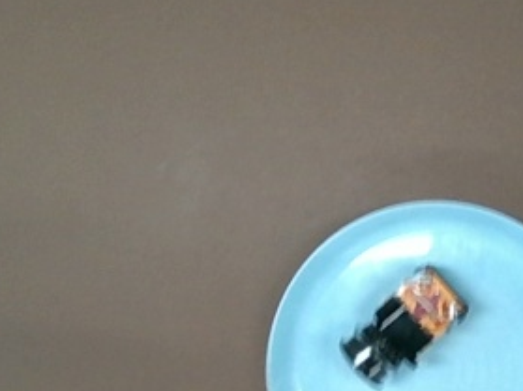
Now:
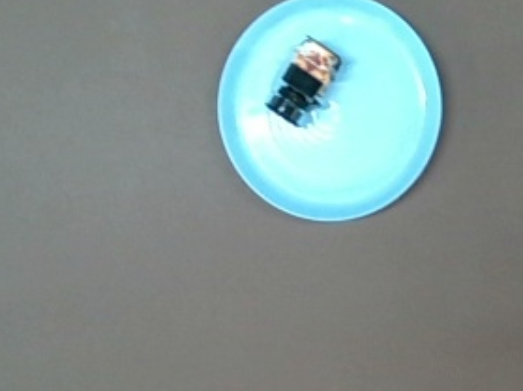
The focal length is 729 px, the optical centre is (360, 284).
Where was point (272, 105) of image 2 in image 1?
[350, 348]
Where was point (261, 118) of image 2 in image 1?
[330, 360]
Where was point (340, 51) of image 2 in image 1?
[470, 292]
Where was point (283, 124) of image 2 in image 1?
[361, 379]
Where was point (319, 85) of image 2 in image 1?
[428, 338]
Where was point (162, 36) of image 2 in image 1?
[220, 206]
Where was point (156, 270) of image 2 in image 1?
out of view
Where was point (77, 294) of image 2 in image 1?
out of view
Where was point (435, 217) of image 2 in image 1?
out of view
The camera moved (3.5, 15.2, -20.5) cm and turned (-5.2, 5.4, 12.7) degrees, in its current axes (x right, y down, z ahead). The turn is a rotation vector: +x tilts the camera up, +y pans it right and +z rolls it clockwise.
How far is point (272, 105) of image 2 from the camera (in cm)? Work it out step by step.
In image 1: (350, 348)
Lens distortion: small
With the camera's turn undone = (350, 348) rotated by (5.2, -5.4, -12.7) degrees = (289, 291)
Shift in y = 291 - 105 = 186 px
Pixels from centre = 291 - 284 = 7 px
Depth = (focal length * move down - pixels from centre * move ahead) / shift = (729 * 15.2 - 7 * (-20.5)) / 186 = (11080.8 - (-143.5)) / 186 = 11224.3 / 186 = 60.3 cm
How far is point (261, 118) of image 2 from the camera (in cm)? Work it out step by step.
In image 1: (330, 360)
Lens distortion: small
With the camera's turn undone = (330, 360) rotated by (5.2, -5.4, -12.7) degrees = (272, 307)
Shift in y = 307 - 118 = 189 px
Pixels from centre = 307 - 284 = 23 px
Depth = (focal length * move down - pixels from centre * move ahead) / shift = (729 * 15.2 - 23 * (-20.5)) / 189 = (11080.8 - (-471.5)) / 189 = 11552.3 / 189 = 61.1 cm
